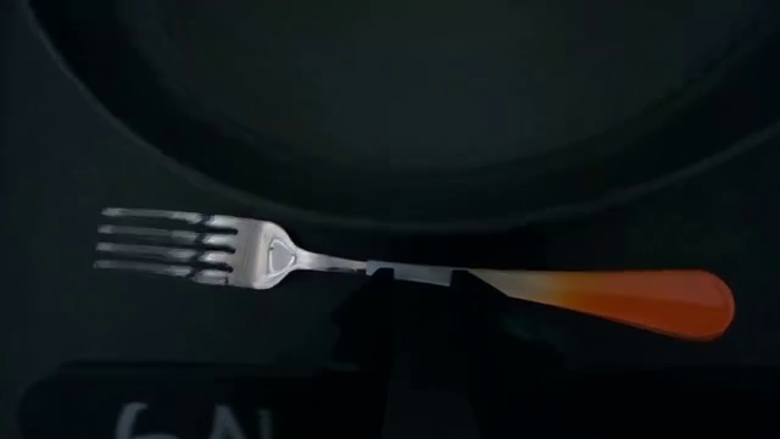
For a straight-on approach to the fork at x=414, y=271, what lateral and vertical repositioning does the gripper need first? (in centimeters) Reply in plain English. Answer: For a straight-on approach to the fork at x=414, y=271, shift the end effector 0.4 cm to the left and 0.5 cm up.
